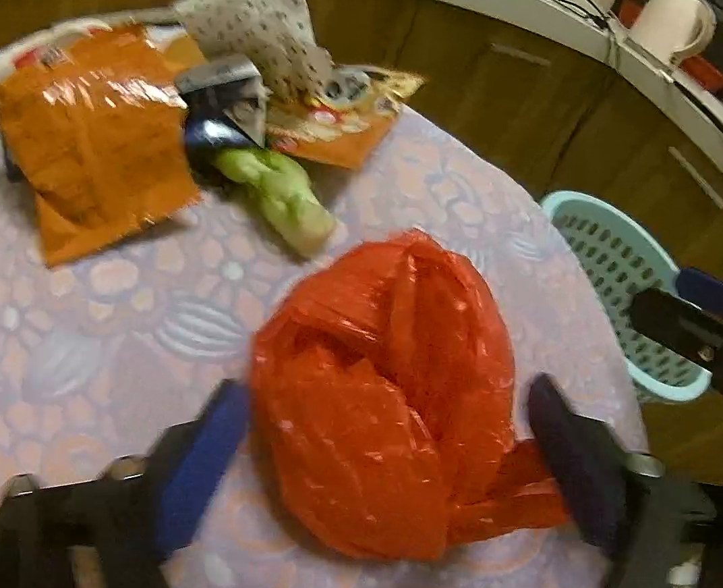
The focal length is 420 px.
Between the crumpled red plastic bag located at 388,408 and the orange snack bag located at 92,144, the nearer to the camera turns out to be the crumpled red plastic bag.
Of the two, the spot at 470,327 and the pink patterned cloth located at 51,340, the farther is the pink patterned cloth located at 51,340.
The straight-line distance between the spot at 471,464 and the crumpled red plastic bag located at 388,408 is 0.027 metres.
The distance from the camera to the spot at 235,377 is 0.143 metres.
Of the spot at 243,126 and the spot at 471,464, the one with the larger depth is the spot at 243,126.
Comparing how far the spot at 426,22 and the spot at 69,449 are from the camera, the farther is the spot at 426,22.
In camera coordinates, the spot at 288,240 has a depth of 0.174 metres.
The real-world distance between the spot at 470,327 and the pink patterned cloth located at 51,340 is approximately 0.145 metres.
